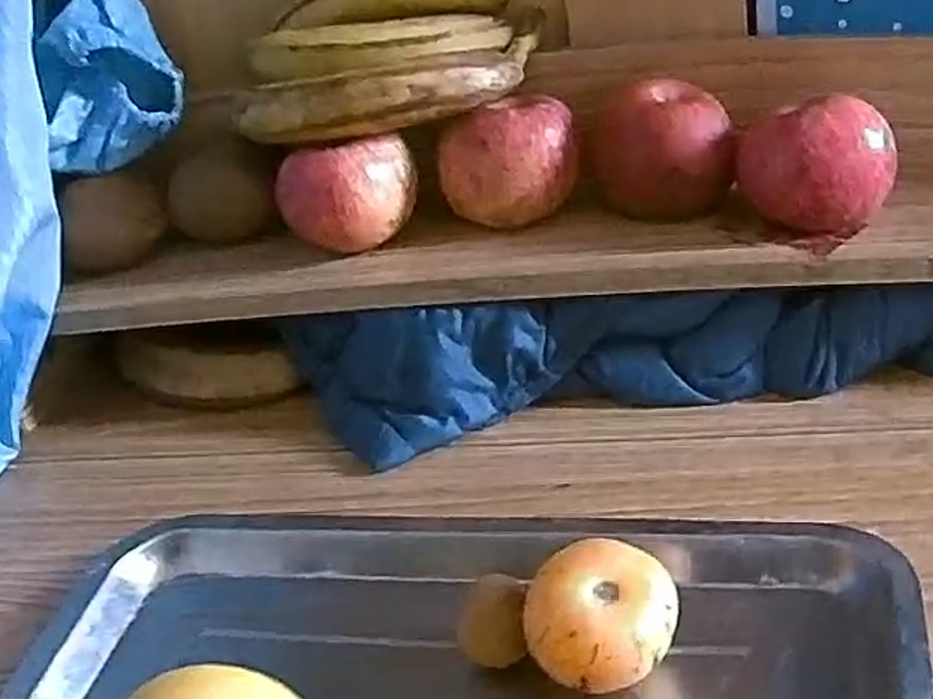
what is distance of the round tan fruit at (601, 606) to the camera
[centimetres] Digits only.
33.6
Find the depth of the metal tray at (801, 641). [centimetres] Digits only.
36.4
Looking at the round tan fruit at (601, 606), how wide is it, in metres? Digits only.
0.046
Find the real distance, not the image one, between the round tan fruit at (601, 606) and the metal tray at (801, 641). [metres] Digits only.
0.074
